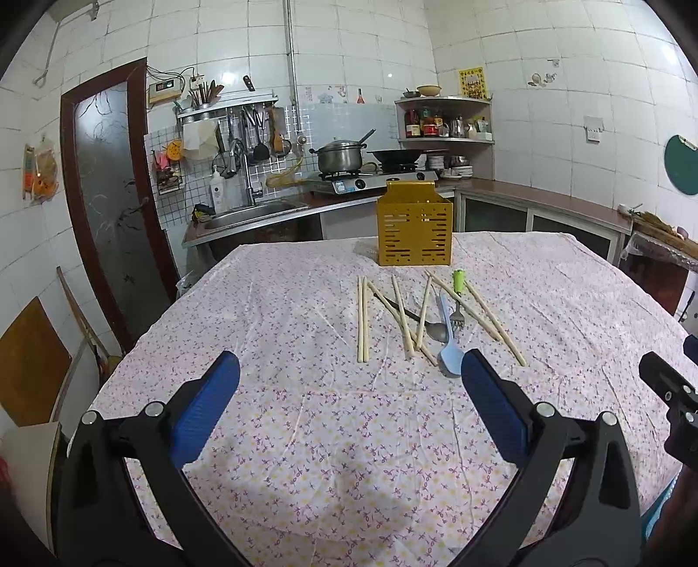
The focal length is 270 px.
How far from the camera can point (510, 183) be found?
1.654 m

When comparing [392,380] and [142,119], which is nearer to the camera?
[392,380]

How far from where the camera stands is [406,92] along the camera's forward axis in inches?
65.61

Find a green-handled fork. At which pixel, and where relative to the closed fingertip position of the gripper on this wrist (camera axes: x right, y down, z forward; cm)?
(457, 291), offset (18.2, -1.3, 29.6)

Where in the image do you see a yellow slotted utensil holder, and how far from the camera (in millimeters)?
(413, 228), 519 millimeters

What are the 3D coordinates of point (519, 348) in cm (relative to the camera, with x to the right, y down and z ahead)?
(22.4, 9.2, 29.5)

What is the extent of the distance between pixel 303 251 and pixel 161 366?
0.441 m

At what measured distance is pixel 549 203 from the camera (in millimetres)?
1055

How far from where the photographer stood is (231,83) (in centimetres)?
119.2

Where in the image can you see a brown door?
(109, 196)

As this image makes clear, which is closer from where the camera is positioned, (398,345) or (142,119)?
(398,345)

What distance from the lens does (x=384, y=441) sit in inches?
8.40

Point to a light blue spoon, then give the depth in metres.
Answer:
[448,347], 0.310 metres

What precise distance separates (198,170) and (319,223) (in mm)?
840

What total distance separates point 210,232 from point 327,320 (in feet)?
2.748

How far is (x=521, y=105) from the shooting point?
132.5cm

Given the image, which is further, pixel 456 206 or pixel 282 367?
pixel 456 206

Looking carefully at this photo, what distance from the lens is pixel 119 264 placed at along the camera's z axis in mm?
1269

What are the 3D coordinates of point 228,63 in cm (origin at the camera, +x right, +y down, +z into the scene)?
(-72.8, -130.2, 112.6)

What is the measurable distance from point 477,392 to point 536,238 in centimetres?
74.6

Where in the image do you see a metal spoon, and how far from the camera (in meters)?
(430, 326), 0.361 meters

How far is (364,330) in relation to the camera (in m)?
0.366
